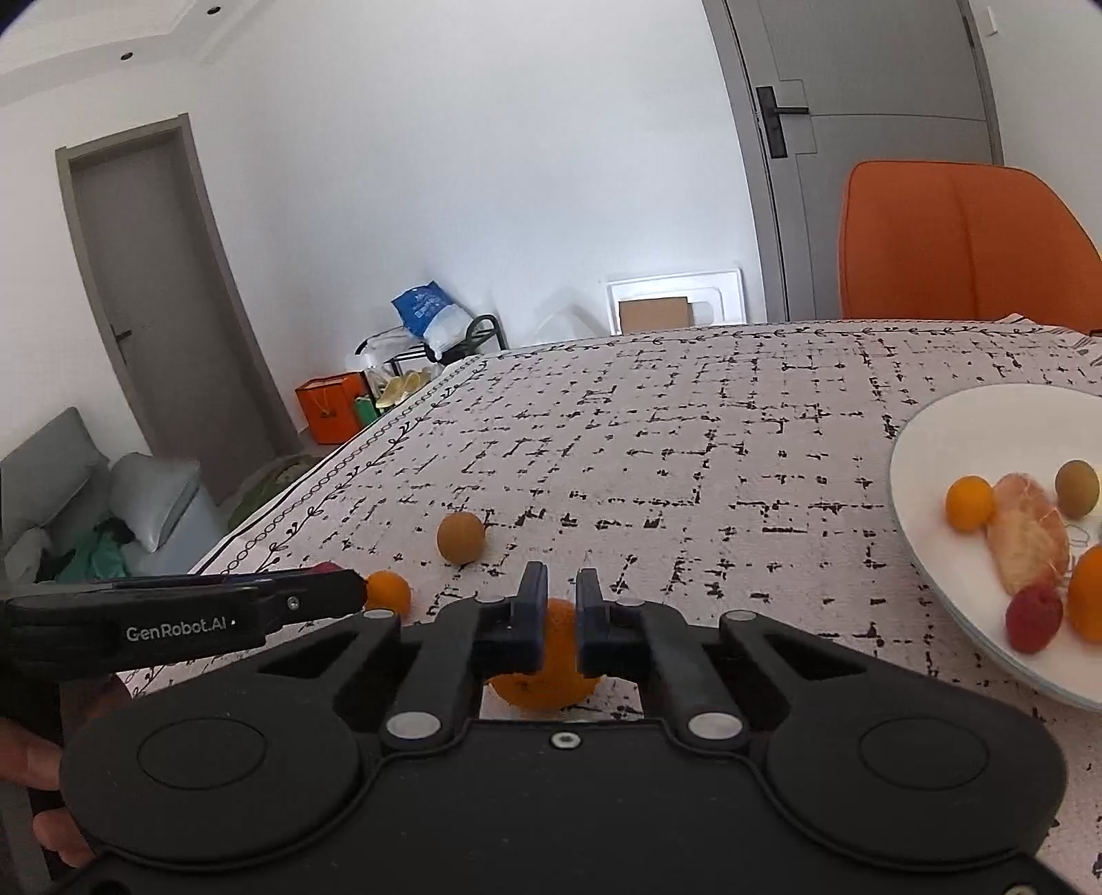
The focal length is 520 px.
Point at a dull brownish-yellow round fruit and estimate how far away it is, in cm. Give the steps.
Pixel: (461, 535)
Edge pixels: (461, 512), (461, 564)
Apparent span = 564 - 512 = 52 px
Actual span: about 2.7 cm
Depth = focal length * actual span / apparent span = 520 * 2.7 / 52 = 27.0 cm
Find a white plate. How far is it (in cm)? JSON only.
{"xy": [992, 430], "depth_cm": 19.5}
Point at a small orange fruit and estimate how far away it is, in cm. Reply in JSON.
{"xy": [970, 501], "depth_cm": 16.8}
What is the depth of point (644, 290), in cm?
167.7
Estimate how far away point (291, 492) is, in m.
0.391
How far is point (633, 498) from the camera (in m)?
0.273
